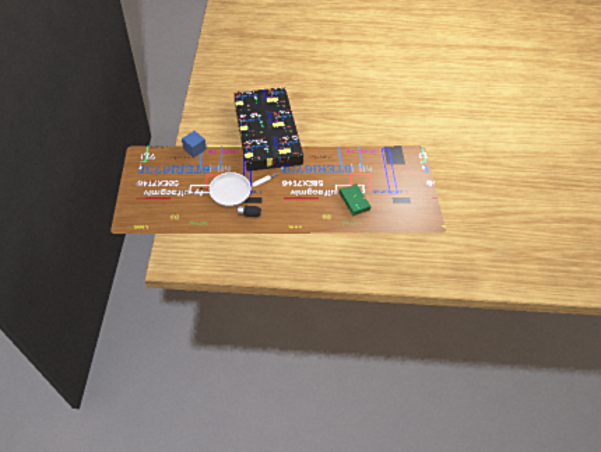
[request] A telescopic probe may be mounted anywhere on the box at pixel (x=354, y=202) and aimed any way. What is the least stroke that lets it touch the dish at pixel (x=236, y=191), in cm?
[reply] 16.9
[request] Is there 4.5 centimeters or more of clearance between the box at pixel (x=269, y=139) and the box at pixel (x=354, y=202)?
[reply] Yes
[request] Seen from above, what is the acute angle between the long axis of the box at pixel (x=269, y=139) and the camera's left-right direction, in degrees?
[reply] 79
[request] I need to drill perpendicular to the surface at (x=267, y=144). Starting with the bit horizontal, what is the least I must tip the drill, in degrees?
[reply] 90
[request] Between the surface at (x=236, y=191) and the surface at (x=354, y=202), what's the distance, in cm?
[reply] 22.3
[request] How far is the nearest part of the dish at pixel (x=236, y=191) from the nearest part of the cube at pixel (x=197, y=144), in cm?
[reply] 7.7
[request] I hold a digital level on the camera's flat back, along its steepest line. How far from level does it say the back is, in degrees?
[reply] 35
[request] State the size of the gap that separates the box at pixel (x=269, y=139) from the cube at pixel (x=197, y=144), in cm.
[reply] 7.3
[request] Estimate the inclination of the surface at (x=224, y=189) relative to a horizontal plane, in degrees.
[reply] 0
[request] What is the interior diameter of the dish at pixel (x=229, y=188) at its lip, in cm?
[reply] 7.4
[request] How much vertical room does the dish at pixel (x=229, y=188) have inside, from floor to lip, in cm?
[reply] 0.9
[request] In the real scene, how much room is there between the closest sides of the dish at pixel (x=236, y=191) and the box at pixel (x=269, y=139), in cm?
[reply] 2.0
